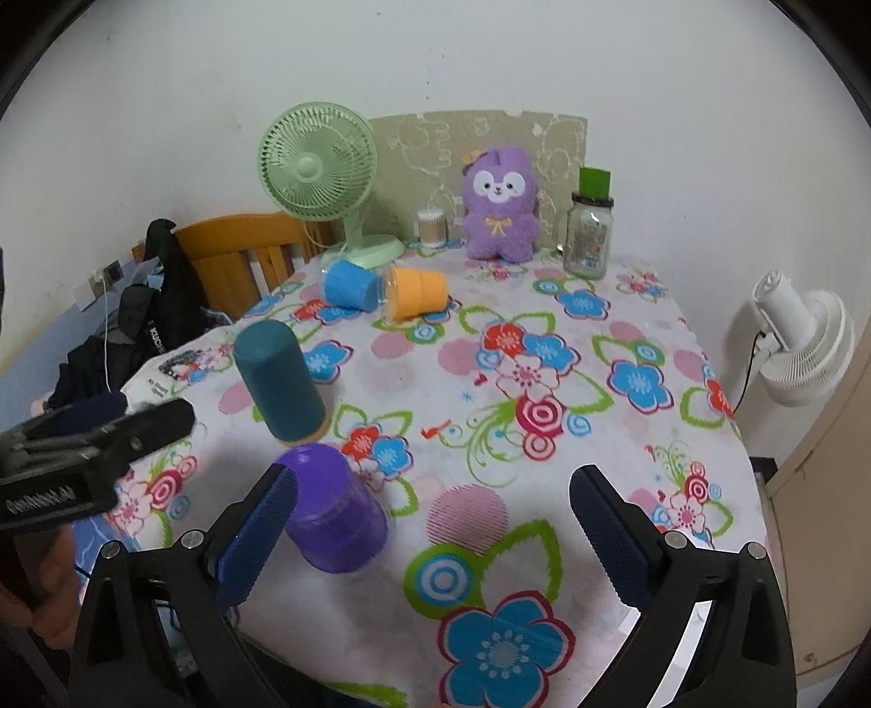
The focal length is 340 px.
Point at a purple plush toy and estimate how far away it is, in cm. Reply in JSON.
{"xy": [500, 188], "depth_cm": 51.0}
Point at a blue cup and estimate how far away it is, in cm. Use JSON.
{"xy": [352, 286], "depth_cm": 43.7}
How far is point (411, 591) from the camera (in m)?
0.186
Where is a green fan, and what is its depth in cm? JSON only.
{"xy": [319, 158], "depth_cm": 41.9}
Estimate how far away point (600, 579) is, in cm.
17.4
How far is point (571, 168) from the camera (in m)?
0.511
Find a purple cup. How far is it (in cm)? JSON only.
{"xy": [337, 524], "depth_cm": 16.3}
